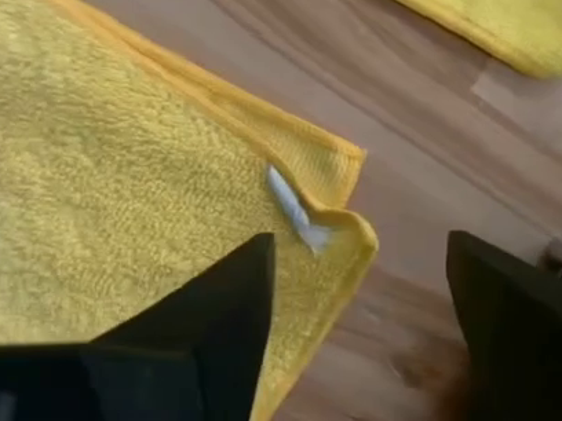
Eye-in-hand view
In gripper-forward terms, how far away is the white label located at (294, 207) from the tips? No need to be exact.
I'd say 6 centimetres.
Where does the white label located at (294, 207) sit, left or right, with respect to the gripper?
Confirmed: left.
